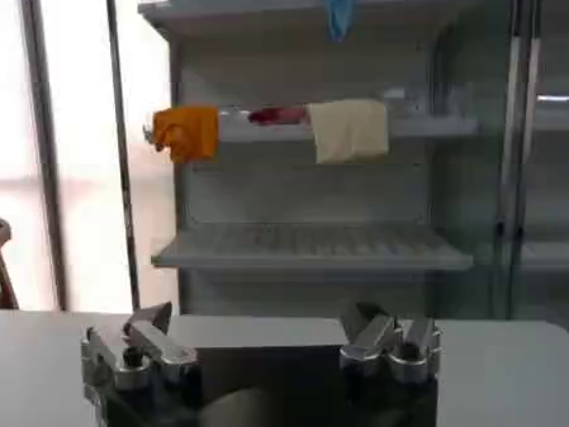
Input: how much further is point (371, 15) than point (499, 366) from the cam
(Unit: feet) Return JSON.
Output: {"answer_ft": 2}
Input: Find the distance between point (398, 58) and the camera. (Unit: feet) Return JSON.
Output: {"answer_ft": 5}
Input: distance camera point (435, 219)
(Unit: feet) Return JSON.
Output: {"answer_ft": 5}
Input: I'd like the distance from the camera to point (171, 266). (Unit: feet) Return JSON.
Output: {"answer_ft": 4}
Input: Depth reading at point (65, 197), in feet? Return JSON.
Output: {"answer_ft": 6}
